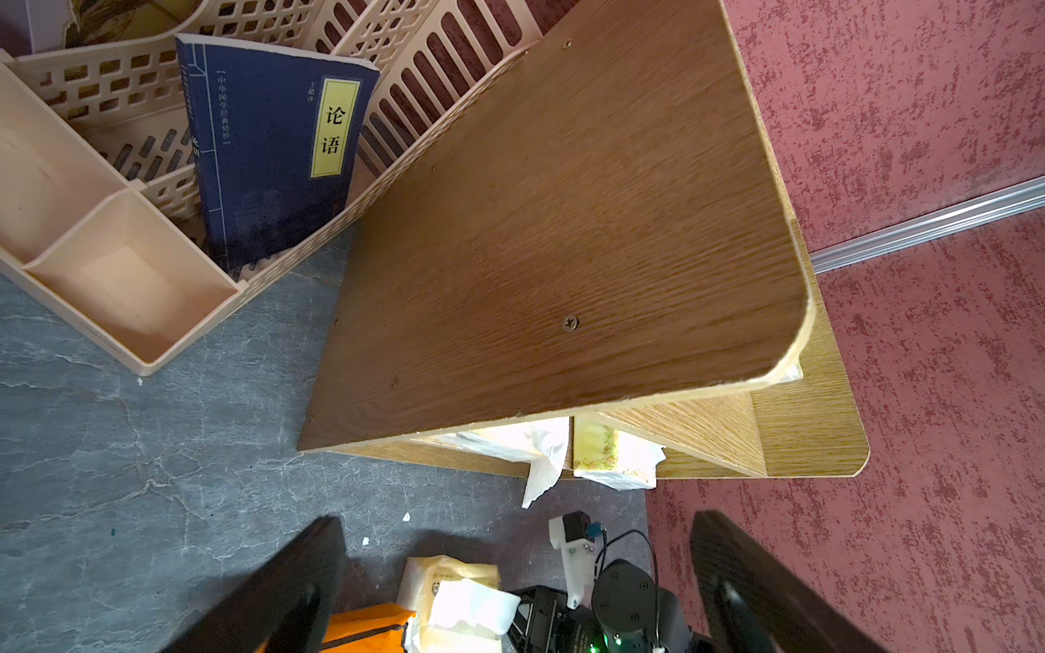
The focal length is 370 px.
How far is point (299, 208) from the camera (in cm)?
35.7
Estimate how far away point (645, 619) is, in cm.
30.0
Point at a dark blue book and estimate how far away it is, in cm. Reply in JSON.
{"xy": [271, 147], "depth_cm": 29.3}
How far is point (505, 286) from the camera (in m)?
0.205
